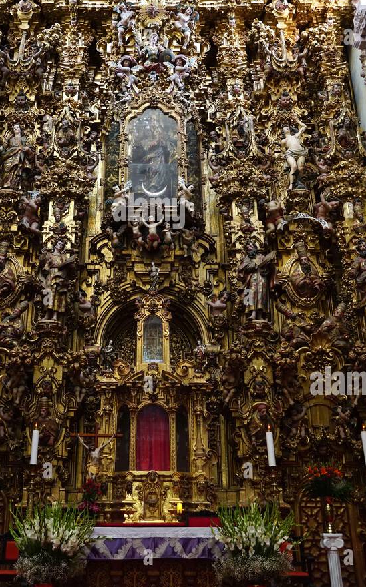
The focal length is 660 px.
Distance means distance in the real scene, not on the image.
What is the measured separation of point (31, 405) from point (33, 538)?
5229mm

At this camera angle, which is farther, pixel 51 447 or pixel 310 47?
pixel 310 47

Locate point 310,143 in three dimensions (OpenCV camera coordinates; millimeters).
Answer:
(2789, -3296, 14434)

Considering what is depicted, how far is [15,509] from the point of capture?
448 inches

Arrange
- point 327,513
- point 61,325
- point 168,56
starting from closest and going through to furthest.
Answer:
point 327,513, point 61,325, point 168,56

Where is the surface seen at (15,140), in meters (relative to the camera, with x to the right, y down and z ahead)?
(-3.58, -3.28, 13.76)

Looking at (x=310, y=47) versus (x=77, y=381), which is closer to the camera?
(x=77, y=381)

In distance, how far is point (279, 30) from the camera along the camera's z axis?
15.1 meters

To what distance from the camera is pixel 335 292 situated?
1339 centimetres

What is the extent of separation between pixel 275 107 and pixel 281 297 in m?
4.55

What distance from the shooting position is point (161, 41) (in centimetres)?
1480

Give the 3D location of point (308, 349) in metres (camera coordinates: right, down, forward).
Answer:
(2.33, 1.03, 12.51)

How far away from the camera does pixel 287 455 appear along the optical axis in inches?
473

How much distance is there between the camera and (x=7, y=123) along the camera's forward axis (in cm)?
1421

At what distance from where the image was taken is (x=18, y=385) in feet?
39.7

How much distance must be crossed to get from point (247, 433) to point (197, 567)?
14.7 ft

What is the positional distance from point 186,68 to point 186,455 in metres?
8.43

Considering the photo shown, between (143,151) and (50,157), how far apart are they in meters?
2.00

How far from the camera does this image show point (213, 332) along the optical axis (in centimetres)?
1322

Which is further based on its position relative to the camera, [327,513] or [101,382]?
[101,382]

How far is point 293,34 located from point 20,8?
638 centimetres

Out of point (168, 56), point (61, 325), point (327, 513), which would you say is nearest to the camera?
point (327, 513)

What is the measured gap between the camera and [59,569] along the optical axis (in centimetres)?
673
